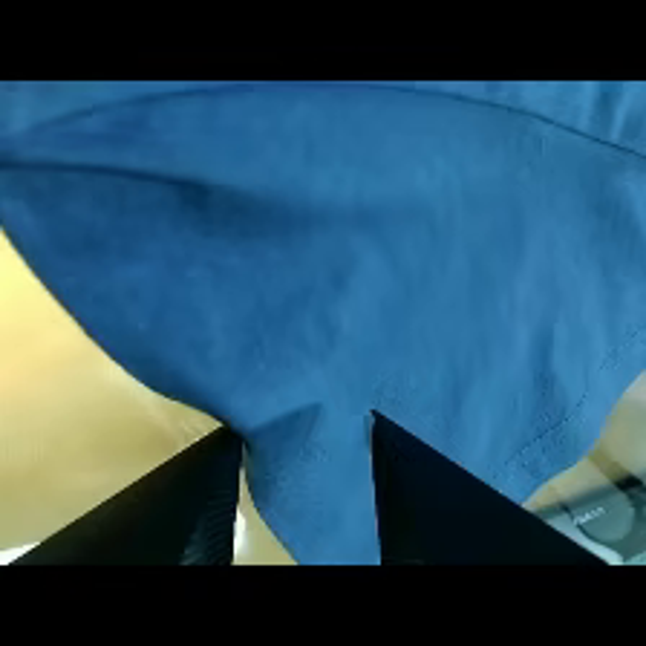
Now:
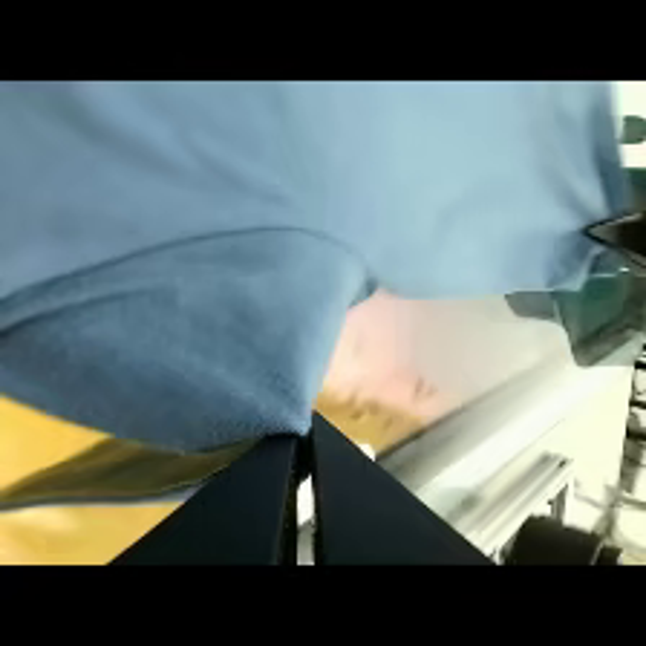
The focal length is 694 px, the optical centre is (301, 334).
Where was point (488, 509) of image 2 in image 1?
out of view
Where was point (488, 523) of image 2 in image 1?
out of view
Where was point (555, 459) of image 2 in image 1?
out of view
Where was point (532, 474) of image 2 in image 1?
out of view
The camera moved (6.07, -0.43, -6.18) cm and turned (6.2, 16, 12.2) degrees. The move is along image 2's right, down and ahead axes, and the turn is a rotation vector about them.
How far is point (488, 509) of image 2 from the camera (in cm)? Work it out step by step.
Match in image 1: out of view, so can't triangulate
Estimated depth: about 65.8 cm
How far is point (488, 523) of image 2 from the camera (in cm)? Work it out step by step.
Match in image 1: out of view, so can't triangulate
Estimated depth: about 65.0 cm
